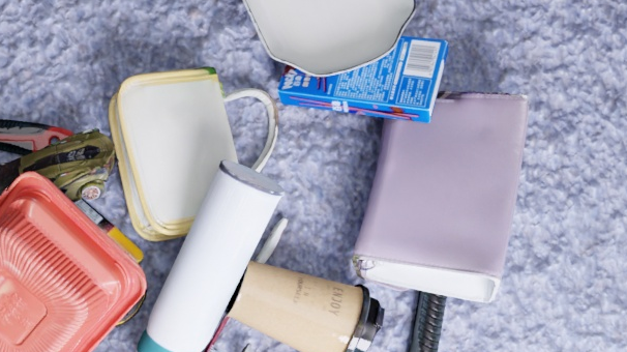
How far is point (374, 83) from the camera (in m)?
0.95
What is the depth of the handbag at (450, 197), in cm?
95.9
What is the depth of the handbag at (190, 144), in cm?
97.6
